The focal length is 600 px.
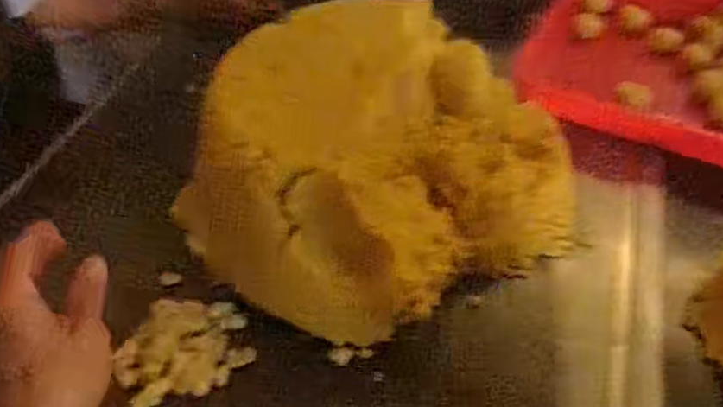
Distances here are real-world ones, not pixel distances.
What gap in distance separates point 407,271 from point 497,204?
0.398 ft

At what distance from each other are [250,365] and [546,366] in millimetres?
241

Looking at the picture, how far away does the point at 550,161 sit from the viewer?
54.9 centimetres

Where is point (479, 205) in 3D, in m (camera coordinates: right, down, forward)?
(0.106, 0.002, 0.543)

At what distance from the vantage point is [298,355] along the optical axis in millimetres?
494

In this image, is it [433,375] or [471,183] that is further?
[471,183]

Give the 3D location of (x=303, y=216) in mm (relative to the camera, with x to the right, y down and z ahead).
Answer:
(-45, 10, 473)

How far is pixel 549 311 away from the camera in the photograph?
523mm

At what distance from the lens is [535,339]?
1.649 ft

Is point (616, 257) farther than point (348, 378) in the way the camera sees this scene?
Yes

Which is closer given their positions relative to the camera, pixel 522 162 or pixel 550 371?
pixel 550 371

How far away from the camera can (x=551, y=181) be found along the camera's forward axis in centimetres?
54.8

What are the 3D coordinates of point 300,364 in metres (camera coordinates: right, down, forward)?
(-0.050, 0.132, 0.492)

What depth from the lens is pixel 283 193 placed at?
18.48 inches

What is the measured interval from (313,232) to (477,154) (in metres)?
0.178

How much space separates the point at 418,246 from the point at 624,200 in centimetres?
24.1

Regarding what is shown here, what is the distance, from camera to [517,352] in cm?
49.3

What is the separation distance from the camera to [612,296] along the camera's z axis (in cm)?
52.6

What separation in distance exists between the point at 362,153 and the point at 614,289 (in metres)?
0.254

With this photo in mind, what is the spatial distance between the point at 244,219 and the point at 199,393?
0.469 feet

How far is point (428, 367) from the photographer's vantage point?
1.572 ft
